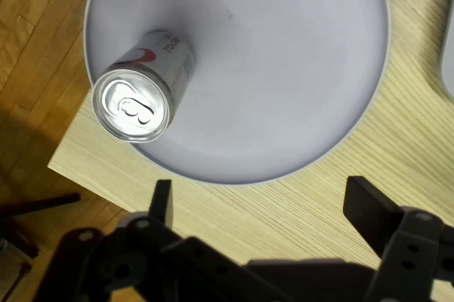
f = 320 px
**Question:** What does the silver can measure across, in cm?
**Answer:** My estimate is 5.3 cm.

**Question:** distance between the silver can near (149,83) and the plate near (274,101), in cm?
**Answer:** About 14.8 cm apart.

